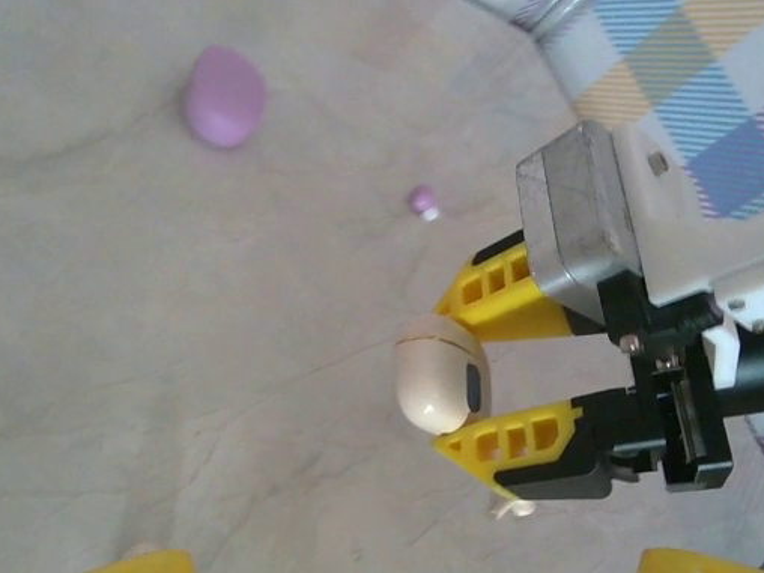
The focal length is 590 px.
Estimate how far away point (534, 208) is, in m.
0.15
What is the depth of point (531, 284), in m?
0.21
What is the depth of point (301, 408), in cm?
28.7
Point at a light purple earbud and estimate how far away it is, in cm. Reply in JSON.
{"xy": [227, 86], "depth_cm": 32.0}
